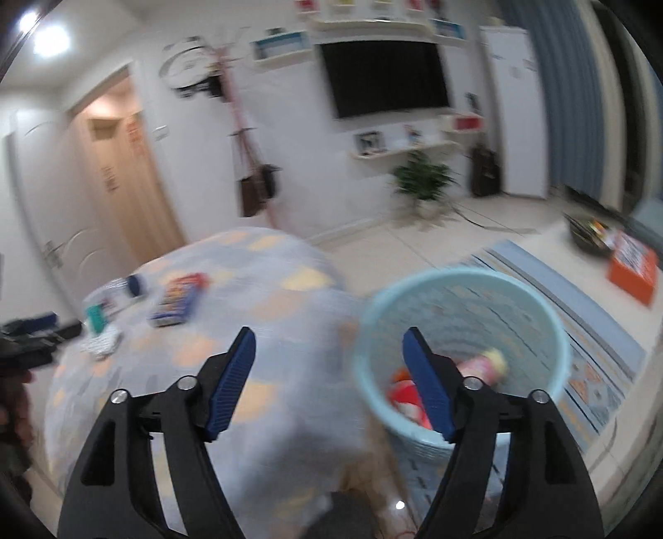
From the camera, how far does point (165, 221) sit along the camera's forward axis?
289.9 cm

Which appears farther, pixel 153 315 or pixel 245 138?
pixel 245 138

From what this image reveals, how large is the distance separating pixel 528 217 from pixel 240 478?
235.4 cm

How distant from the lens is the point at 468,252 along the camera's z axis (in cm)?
147.6

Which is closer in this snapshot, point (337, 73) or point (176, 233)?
point (337, 73)

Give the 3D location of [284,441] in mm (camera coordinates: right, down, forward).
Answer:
(-33, 119, 147)

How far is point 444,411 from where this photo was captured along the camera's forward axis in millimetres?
66

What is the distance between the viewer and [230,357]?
0.280 ft

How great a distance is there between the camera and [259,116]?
1.50m

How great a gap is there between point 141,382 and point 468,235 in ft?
6.24

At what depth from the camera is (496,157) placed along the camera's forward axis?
6.564 ft

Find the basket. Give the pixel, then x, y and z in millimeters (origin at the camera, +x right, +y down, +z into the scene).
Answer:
[538,307], at (271, 49, 251)

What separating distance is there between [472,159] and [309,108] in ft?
5.13

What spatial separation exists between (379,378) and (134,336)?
36.3 cm

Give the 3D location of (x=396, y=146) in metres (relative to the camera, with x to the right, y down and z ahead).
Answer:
(0.519, -0.982, 1.833)

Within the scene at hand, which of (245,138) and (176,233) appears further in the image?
(176,233)

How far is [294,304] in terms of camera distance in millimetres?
254

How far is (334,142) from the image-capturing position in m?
1.72
